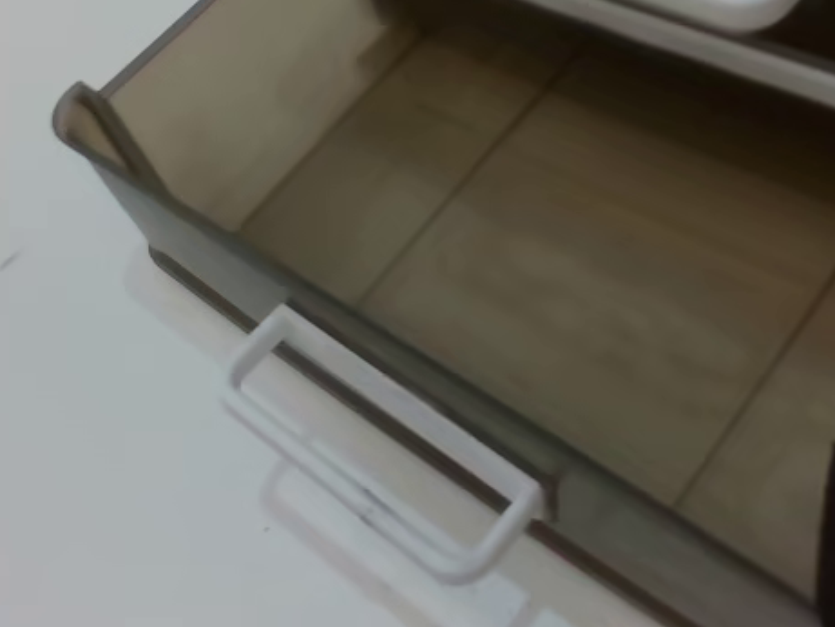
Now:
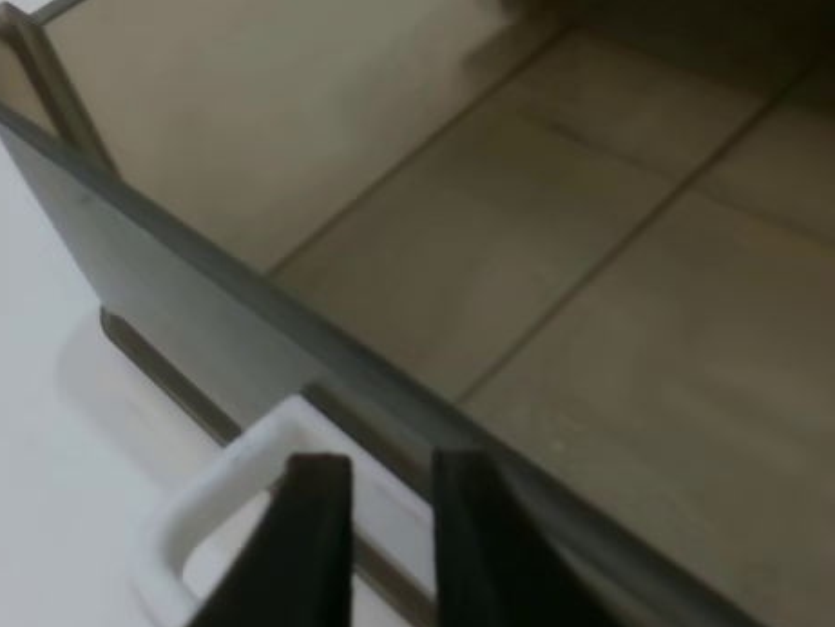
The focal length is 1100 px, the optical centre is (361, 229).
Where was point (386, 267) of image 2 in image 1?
[318, 207]
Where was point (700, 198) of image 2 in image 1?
[503, 152]
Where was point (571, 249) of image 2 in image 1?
[428, 190]
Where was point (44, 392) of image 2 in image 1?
[122, 301]
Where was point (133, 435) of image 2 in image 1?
[180, 323]
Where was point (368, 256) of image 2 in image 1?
[307, 201]
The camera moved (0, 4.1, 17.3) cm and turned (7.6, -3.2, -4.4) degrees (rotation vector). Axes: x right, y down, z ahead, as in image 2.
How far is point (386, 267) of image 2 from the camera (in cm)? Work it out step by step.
Same point in image 1: (318, 207)
Lens distortion: small
Without the rotation = (318, 207) rotated by (-7.6, 3.2, 4.4) degrees = (376, 352)
Disparity in y = 352 - 267 = 85 px
Pixels from centre = 352 - 229 = 123 px
Depth = (focal length · move down - pixels from centre · move ahead) / disparity = (1100 · 4.1 - 123 · 17.3) / 85 = (4510 - 2127.9) / 85 = 2382.1 / 85 = 28.0 cm
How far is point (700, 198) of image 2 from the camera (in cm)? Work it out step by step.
Same point in image 1: (503, 152)
Lens distortion: small
Without the rotation = (503, 152) rotated by (-7.6, 3.2, 4.4) degrees = (566, 312)
Disparity in x = 566 - 700 = -134 px
Pixels from centre = 566 - 361 = 205 px
Depth = (focal length · move right - pixels from centre · move ahead) / disparity = (1100 · 0 - 205 · 17.3) / (-134) = (0 - 3546.5) / (-134) = -3546.5 / (-134) = 26.5 cm
